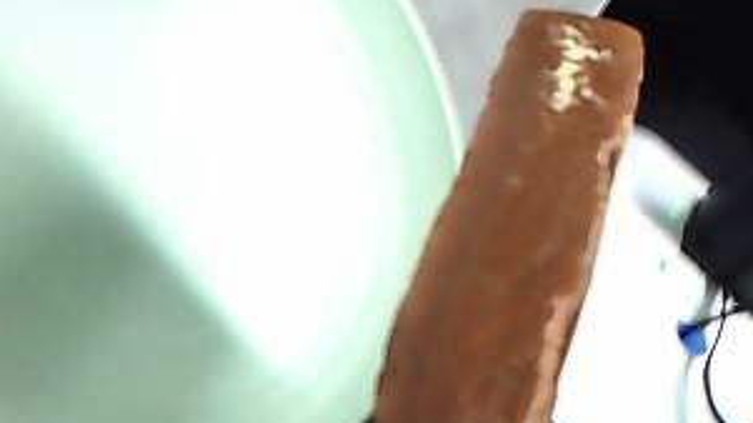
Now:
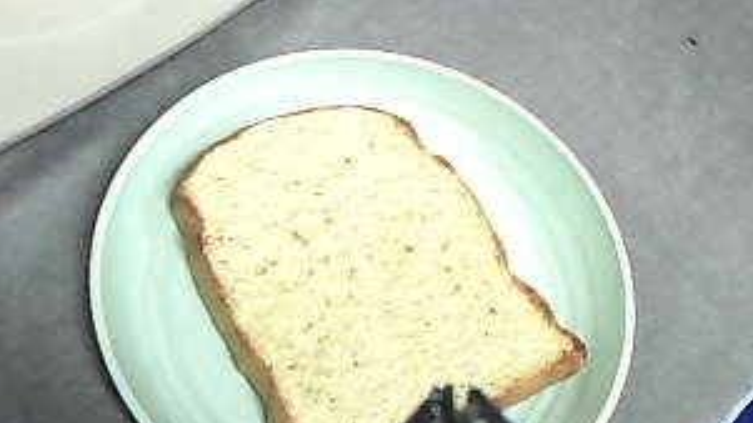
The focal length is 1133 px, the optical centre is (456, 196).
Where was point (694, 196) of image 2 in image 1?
hidden
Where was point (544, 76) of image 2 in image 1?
out of view
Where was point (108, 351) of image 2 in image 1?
out of view
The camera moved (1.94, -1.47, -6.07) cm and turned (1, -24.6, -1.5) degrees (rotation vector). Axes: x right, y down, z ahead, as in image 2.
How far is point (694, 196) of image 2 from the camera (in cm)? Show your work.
Same point in image 1: hidden, so can't triangulate
Estimated depth ≈ 49.9 cm
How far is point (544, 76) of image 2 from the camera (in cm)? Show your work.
Same point in image 1: out of view, so can't triangulate
Estimated depth ≈ 51.3 cm
